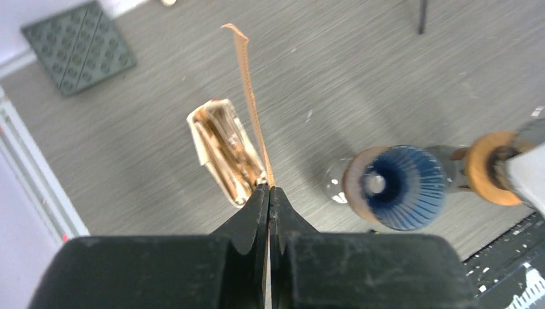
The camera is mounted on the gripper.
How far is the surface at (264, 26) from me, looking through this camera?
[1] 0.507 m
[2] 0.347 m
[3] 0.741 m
[1]
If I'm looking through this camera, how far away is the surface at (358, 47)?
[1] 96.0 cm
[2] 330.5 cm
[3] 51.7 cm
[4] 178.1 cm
[3]
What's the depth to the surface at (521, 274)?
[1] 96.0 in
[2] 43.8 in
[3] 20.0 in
[3]
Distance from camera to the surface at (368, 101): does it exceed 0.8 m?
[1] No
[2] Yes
[1]
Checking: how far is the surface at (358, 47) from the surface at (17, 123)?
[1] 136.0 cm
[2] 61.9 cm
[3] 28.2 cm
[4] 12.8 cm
[2]
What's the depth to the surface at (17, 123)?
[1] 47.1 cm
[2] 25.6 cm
[1]
